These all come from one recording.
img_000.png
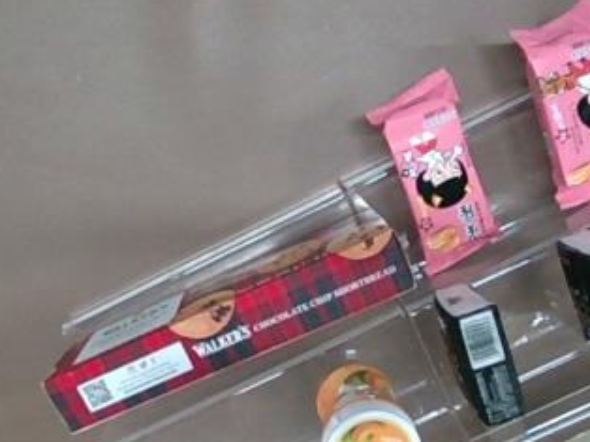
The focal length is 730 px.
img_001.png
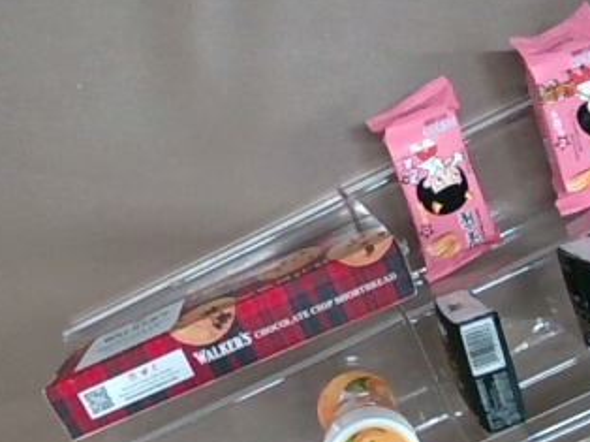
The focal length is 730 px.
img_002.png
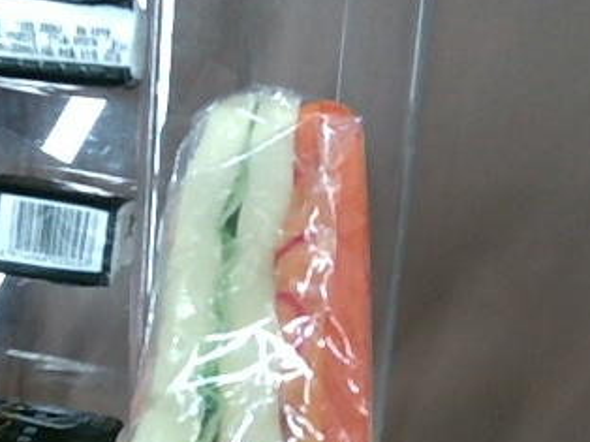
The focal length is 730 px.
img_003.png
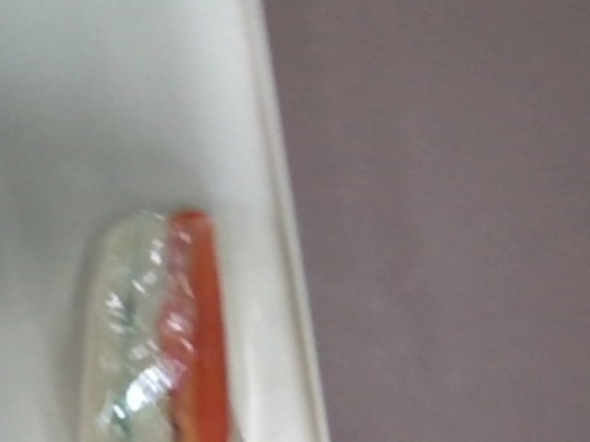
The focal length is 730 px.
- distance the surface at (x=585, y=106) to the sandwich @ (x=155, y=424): 8.4 in.
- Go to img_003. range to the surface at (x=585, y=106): 11.8 in.
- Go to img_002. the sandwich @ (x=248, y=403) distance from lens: 5.5 in.
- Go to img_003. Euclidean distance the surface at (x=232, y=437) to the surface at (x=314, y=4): 6.8 in.
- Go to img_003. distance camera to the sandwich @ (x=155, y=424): 10.9 in.
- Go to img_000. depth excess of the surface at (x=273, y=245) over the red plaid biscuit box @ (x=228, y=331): 4.0 in.
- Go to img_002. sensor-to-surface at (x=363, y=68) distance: 14.1 in.
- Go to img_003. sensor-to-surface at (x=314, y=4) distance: 11.3 in.
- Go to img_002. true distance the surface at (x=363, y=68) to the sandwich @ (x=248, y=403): 9.7 in.
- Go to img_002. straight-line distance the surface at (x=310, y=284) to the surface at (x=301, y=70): 8.5 in.
